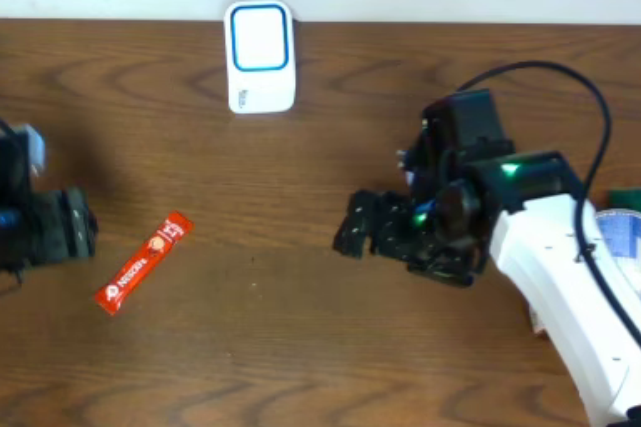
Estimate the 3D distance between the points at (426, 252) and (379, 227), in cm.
5.0
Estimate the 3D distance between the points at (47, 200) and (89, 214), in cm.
6.8
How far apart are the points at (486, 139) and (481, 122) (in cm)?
1.5
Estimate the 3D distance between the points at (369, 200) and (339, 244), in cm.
6.5
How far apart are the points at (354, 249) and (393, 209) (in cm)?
5.3
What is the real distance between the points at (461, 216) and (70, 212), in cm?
35.3
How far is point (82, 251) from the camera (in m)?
0.72
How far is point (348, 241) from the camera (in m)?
0.74
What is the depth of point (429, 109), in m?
0.66
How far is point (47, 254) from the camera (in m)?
0.71
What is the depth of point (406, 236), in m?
0.72
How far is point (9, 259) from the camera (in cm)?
67.0
